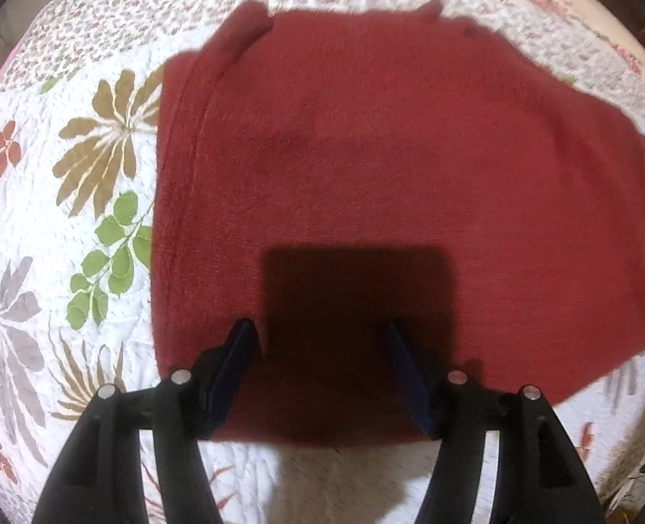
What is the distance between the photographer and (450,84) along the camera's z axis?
13.3 cm

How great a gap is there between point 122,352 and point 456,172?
217 mm

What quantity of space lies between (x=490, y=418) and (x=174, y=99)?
0.21 meters

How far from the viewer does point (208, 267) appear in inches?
4.74

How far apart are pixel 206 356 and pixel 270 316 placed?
0.04 metres

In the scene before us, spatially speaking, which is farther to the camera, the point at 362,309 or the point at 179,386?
the point at 362,309

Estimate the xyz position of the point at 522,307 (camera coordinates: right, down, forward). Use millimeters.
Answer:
(115, 26, 124)

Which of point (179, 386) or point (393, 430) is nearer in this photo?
point (179, 386)

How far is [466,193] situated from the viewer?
5.09 inches

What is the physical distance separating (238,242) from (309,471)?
0.13 meters

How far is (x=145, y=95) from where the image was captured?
0.462 feet

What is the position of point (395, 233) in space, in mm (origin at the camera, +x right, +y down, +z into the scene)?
(35, -14, 126)

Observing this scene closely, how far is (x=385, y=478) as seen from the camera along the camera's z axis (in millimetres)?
115

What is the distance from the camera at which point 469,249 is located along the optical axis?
0.13 meters

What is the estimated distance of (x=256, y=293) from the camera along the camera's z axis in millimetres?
121

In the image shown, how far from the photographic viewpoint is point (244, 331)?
101 mm

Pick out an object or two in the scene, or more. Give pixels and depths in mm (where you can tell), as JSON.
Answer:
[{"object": "dark red knit garment", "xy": [406, 180], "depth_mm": 129}, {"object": "white quilt", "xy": [52, 215]}]
